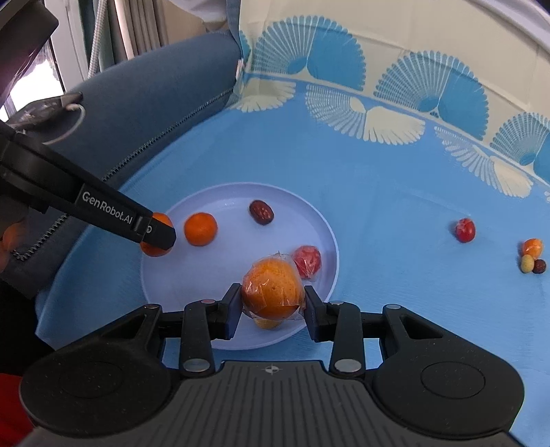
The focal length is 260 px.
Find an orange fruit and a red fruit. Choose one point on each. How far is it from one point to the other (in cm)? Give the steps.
Orange fruit: pixel (199, 227), depth ~ 26.1 cm
Red fruit: pixel (464, 230), depth ~ 26.2 cm
Difference across the image ~ 32.2 cm
Depth difference = 26.2 - 26.1 = 0.1 cm
Straight-line distance = sqrt(difference across the image**2 + depth difference**2) = sqrt(32.2**2 + 0.1**2) = 32.2 cm
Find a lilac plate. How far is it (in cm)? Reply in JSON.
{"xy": [191, 273], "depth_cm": 25.0}
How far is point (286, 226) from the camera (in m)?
0.285
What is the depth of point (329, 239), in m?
0.254
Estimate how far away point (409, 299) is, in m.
0.229
